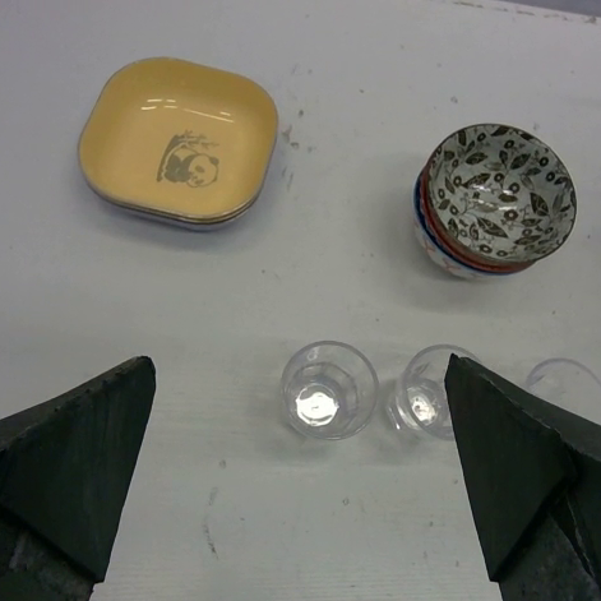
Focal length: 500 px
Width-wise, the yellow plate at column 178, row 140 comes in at 144 millimetres.
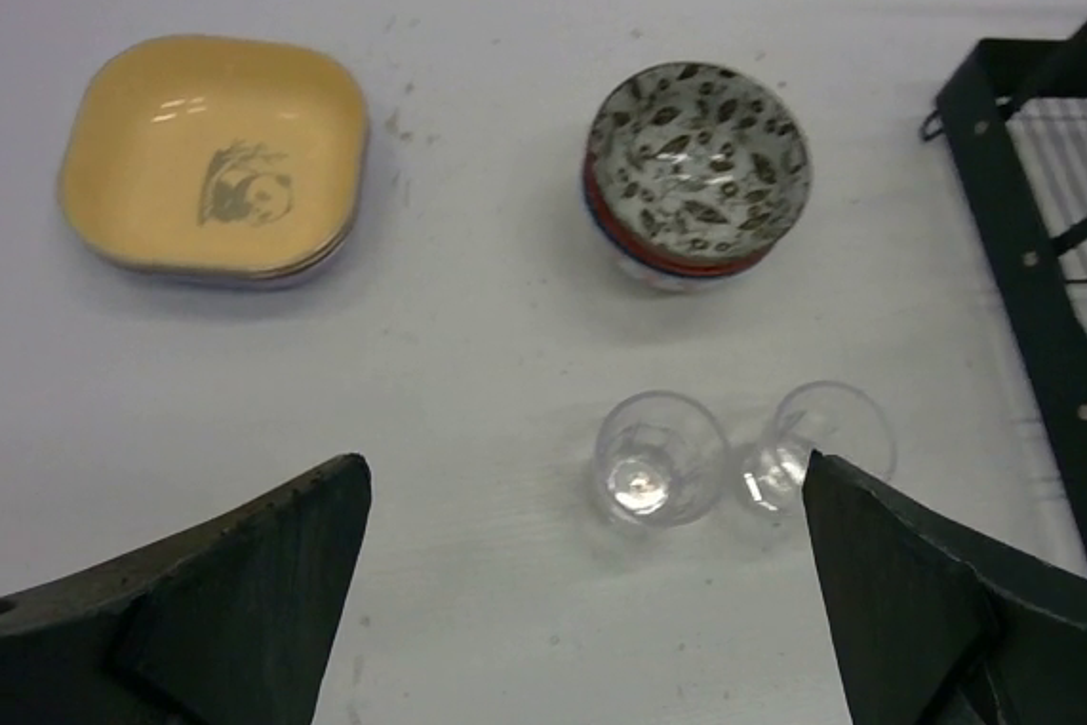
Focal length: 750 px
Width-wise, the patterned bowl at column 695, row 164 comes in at 118 millimetres.
